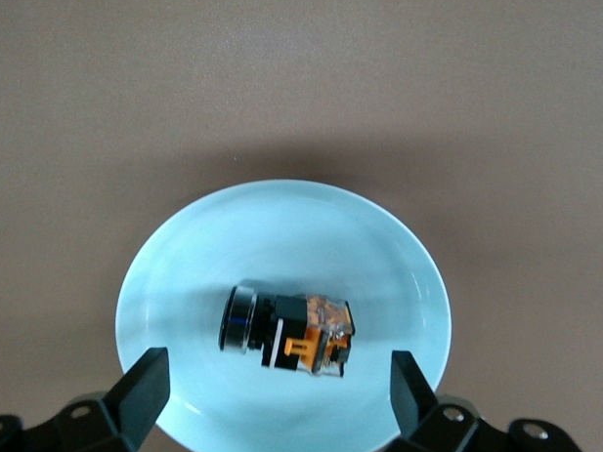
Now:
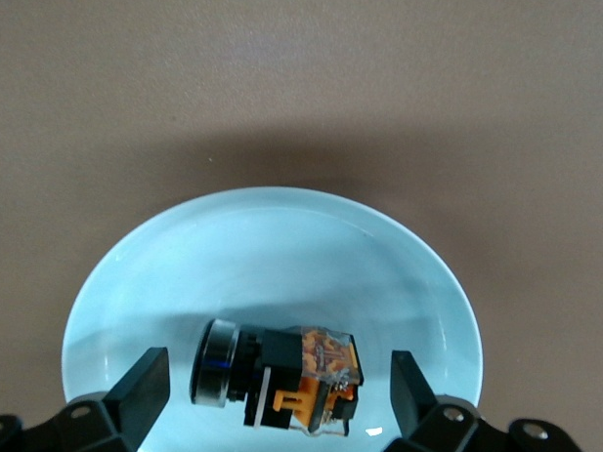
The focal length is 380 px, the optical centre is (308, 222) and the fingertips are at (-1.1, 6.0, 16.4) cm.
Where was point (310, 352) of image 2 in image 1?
[313, 311]
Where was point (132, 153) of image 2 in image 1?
[173, 154]
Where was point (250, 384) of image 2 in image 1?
[267, 333]
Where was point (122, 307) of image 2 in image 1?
[162, 279]
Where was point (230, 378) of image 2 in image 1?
[250, 330]
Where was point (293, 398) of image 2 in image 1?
[300, 345]
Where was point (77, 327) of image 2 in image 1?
[128, 294]
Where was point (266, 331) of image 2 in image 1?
[278, 297]
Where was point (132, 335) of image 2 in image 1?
[169, 301]
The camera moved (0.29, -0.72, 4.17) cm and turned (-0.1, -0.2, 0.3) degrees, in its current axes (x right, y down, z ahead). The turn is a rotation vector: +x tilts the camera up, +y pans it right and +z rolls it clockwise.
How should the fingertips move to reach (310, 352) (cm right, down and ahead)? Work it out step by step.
Match in image 1: (313, 311)
Lens distortion: small
With the camera's turn undone = (313, 311) rotated by (0.1, 0.2, -0.3) degrees = (315, 310)
Parallax in y = 310 - 352 = -42 px
Pixels from centre = 310 - 222 = 88 px
Depth = (focal length * move down - pixels from centre * move ahead) / parallax = (380 * (-0.72) - 88 * 4.17) / (-42) = (-273.6 - 366.96) / (-42) = -640.56 / (-42) = 15.3 cm
Right of the camera = (x - centre x) * depth / focal length = (310 - 308) * 15.3 / 380 = 0.1 cm
Down from the camera = (y - centre y) * depth / focal length = (352 - 222) * 15.3 / 380 = 5.2 cm
Offset = (right, down, depth) - fingertips = (0.1, 5.2, 15.3) - (-1.1, 6.0, 16.4) = (1.2, -0.8, -1.1) cm
Is that point where the fingertips would close? yes
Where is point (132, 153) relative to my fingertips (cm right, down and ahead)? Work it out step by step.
Match in image 1: (173, 154)
Lens distortion: small
With the camera's turn undone = (173, 154) rotated by (0.1, 0.2, -0.3) degrees = (174, 154)
Parallax in x = 174 - 132 = 42 px
Pixels from centre = 174 - 308 = -134 px
Depth = (focal length * move right - pixels from centre * move ahead) / parallax = (380 * 0.29 - (-134) * 4.17) / 42 = (110.2 - (-558.78)) / 42 = 668.98 / 42 = 15.9 cm
Right of the camera = (x - centre x) * depth / focal length = (132 - 308) * 15.9 / 380 = -7.4 cm
Down from the camera = (y - centre y) * depth / focal length = (153 - 222) * 15.9 / 380 = -2.9 cm
Offset = (right, down, depth) - fingertips = (-7.4, -2.9, 15.9) - (-1.1, 6.0, 16.4) = (-6.3, -8.9, -0.5) cm
Is that point where the fingertips would close? no
